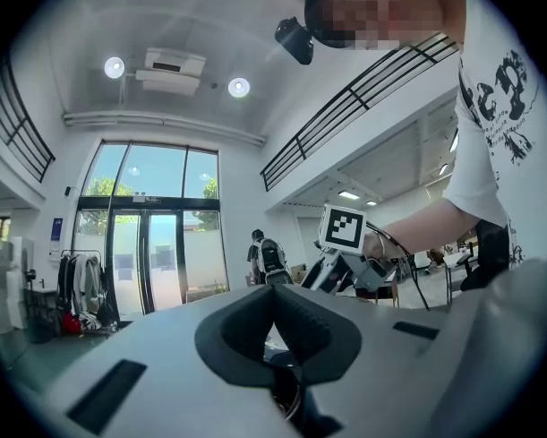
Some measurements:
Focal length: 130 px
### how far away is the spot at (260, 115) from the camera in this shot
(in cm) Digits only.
466.6

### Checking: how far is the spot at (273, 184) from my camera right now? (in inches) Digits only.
180.3

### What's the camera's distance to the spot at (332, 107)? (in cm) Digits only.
259.8

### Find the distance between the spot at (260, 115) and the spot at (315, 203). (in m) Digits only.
4.365

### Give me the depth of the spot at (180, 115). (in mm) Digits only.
3288

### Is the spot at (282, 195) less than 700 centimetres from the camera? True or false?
True

